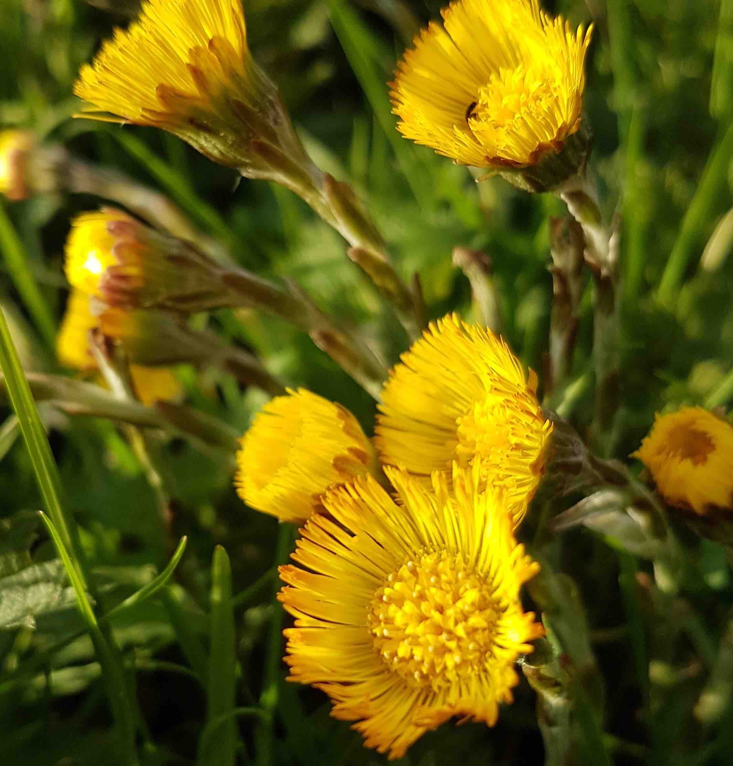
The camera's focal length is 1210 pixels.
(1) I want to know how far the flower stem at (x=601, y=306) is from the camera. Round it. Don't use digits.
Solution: Thirteen centimetres.
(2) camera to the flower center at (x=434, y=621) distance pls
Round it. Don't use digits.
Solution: Eleven centimetres.
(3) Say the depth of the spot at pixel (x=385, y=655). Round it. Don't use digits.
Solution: Twelve centimetres.
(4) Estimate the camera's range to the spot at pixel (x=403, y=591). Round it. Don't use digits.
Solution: Twelve centimetres.
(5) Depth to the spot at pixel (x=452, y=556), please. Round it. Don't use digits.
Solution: Twelve centimetres.
